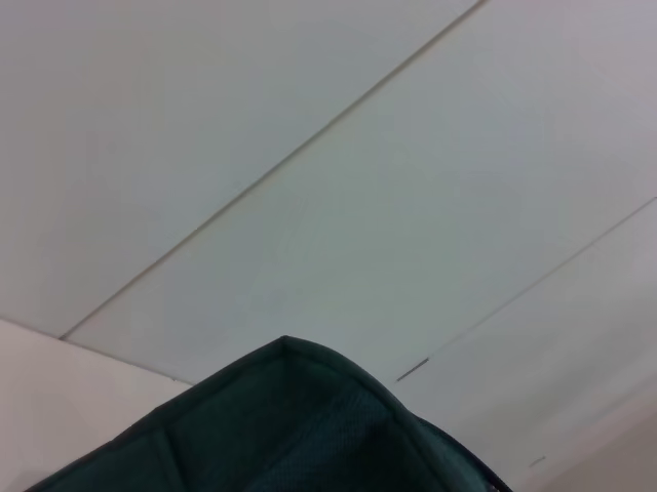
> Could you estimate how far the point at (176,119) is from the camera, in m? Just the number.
0.325
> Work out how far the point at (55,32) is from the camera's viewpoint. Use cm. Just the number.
26.9
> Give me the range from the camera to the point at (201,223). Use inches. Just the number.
15.2
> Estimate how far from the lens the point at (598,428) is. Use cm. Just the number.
133.9
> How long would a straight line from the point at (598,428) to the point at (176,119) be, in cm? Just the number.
129.3
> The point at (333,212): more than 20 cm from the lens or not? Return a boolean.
True
